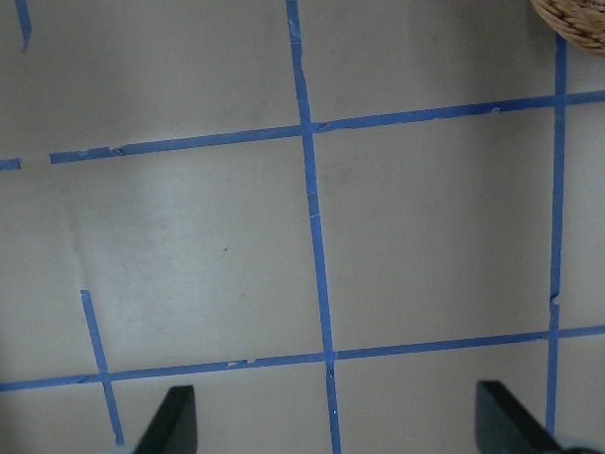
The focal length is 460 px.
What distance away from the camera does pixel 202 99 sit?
428mm

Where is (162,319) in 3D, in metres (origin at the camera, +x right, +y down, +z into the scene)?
(-0.148, 0.097, 0.484)

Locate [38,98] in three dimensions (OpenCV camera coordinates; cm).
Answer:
(-24.8, -12.0, 42.9)

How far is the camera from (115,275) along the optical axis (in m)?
0.472

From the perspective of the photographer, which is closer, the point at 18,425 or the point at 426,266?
the point at 426,266

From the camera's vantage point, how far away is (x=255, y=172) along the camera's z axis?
17.50 inches

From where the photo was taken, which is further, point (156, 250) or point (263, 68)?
point (156, 250)

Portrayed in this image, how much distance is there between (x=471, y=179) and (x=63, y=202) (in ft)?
1.308

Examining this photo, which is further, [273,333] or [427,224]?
[273,333]

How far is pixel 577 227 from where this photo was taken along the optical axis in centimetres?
45.7

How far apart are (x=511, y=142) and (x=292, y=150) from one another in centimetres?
20.7

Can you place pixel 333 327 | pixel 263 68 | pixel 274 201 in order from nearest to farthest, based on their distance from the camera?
1. pixel 263 68
2. pixel 274 201
3. pixel 333 327

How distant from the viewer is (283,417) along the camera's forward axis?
51.2 cm

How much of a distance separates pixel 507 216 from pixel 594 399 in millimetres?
238

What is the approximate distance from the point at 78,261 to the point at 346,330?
0.934 feet

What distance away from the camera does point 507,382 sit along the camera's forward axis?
500 millimetres

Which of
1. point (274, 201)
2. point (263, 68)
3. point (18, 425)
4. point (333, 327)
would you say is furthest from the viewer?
point (18, 425)

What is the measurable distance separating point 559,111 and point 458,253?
0.161 meters

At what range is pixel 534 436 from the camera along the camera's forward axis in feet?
0.366

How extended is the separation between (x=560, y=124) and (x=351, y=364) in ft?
1.029

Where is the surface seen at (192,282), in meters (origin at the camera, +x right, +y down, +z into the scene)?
(-0.113, 0.057, 0.473)

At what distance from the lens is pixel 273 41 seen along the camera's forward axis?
415 millimetres

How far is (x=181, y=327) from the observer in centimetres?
48.6
